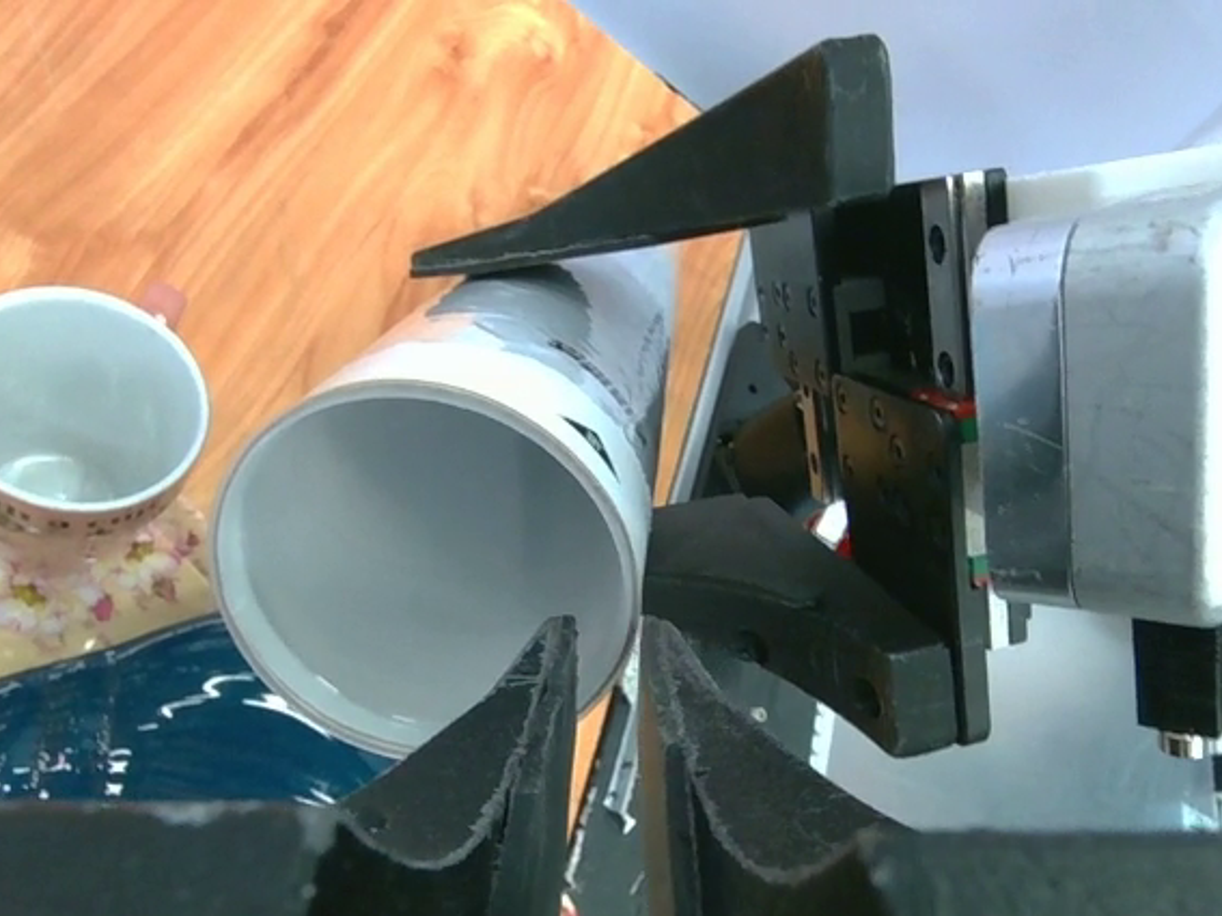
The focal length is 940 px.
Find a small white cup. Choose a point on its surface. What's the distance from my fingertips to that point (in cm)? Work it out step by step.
Where the fingertips would meet: pixel (605, 635), depth: about 14.9 cm
Small white cup: pixel (67, 393), depth: about 29.5 cm
Ahead = object depth - fingertip depth = 29.5 - 14.9 = 14.6 cm
Right of the fingertips: about -17.3 cm
Down from the fingertips: about -6.0 cm
Distance = sqrt(ahead^2 + right^2 + down^2) = sqrt(14.6^2 + (-17.3)^2 + (-6.0)^2) = 23.4 cm
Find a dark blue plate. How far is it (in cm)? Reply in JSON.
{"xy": [149, 720], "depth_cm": 29.5}
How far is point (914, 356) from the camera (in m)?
0.17
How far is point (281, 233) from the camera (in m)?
0.41
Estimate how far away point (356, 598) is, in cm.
15.8
